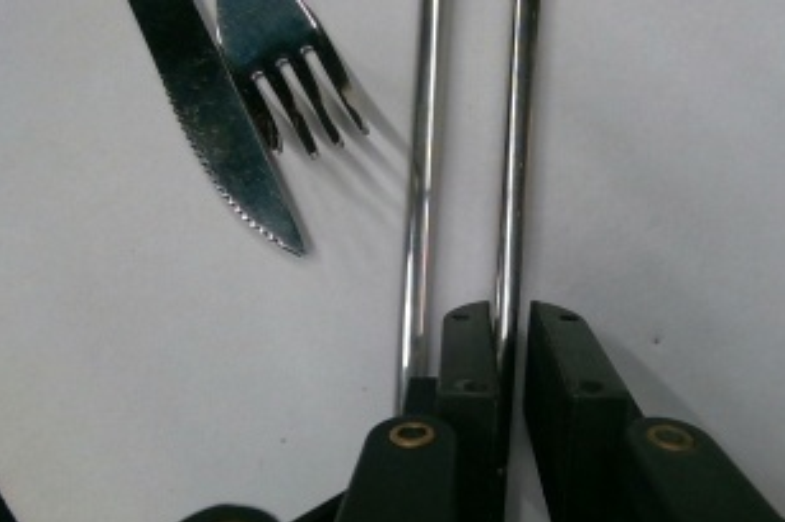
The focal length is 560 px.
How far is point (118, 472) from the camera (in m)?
0.112
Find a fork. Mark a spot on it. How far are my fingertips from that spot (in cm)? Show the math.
Where the fingertips would meet: at (496, 338), depth: about 11.2 cm
Fork: at (271, 31), depth: about 12.9 cm
Forward = object depth - fingertip depth = 12.9 - 11.2 = 1.7 cm
Right of the fingertips: about -5.1 cm
Down from the fingertips: about -7.1 cm
Straight-line distance = sqrt(forward^2 + right^2 + down^2) = sqrt(1.7^2 + (-5.1)^2 + (-7.1)^2) = 8.9 cm
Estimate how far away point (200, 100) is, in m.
0.124
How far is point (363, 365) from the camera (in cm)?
11.3
